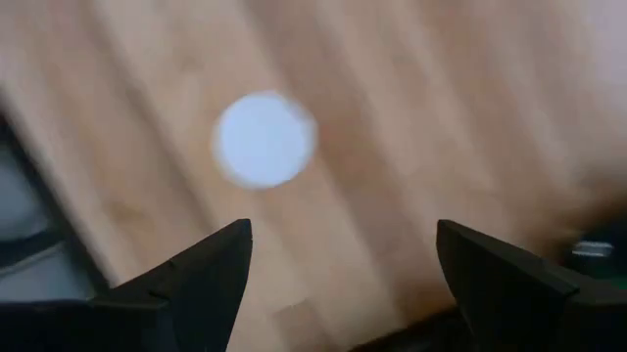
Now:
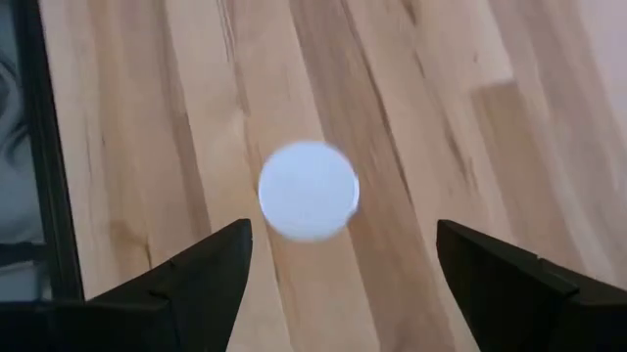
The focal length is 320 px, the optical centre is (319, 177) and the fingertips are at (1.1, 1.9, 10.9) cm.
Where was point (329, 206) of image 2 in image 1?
[285, 151]
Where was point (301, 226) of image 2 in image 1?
[269, 175]
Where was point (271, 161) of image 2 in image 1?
[228, 114]
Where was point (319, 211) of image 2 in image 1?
[278, 158]
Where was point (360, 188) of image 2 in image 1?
[318, 124]
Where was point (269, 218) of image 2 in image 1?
[241, 172]
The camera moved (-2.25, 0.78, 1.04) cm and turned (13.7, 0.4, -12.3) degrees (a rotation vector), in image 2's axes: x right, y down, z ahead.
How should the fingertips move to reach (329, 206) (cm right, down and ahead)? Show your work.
In image 1: (285, 151)
Lens distortion: small
Corrected for the turn = (285, 151) rotated by (-13.7, -0.4, 12.3) degrees = (281, 220)
Parallax in x = 281 − 329 = -48 px
Pixels from centre = 281 − 319 = -38 px
Depth = (focal length × move right − pixels from centre × move ahead) / parallax = (320 × (-2.25) − (-38) × 1.04) / (-48) = (-720 − (-39.52)) / (-48) = -680.48 / (-48) = 14.2 cm
Right of the camera = (x − centre x) × depth / focal length = (329 − 319) × 14.2 / 320 = 0.4 cm
Down from the camera = (y − centre y) × depth / focal length = (206 − 177) × 14.2 / 320 = 1.3 cm
From the fingertips = (right, down, depth) − fingertips = (0.4, 1.3, 14.2) − (1.1, 1.9, 10.9) = (-0.7, -0.6, 3.3) cm
Would the fingertips close on that exact spot? no
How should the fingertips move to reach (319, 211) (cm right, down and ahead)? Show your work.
In image 1: (278, 158)
Lens distortion: small
Corrected for the turn = (278, 158) rotated by (-13.7, -0.4, 12.3) degrees = (272, 226)
Parallax in x = 272 − 319 = -47 px
Pixels from centre = 272 − 319 = -47 px
Depth = (focal length × move right − pixels from centre × move ahead) / parallax = (320 × (-2.25) − (-47) × 1.04) / (-47) = (-720 − (-48.88)) / (-47) = -671.12 / (-47) = 14.3 cm
Right of the camera = (x − centre x) × depth / focal length = (319 − 319) × 14.3 / 320 = 0.0 cm
Down from the camera = (y − centre y) × depth / focal length = (211 − 177) × 14.3 / 320 = 1.5 cm
From the fingertips = (right, down, depth) − fingertips = (0.0, 1.5, 14.3) − (1.1, 1.9, 10.9) = (-1.1, -0.4, 3.4) cm
Would the fingertips close on that exact spot? no
